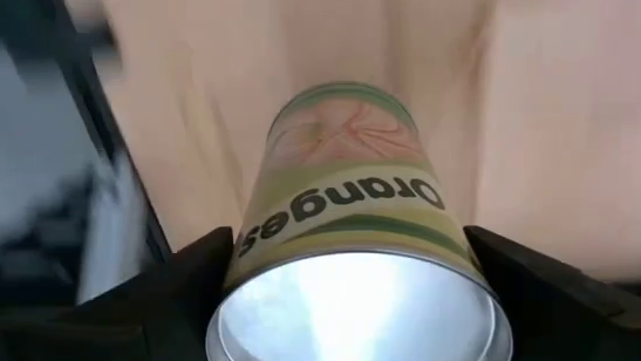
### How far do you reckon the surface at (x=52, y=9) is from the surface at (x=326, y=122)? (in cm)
~15.9 cm

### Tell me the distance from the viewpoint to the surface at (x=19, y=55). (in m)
It's roughly 0.196 m from the lens.

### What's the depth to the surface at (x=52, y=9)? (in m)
Around 0.182 m.

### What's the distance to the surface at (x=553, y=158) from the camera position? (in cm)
It's 19.6 cm away.

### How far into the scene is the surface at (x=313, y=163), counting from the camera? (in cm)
Around 10.5 cm.

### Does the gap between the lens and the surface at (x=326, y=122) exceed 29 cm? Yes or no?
No.

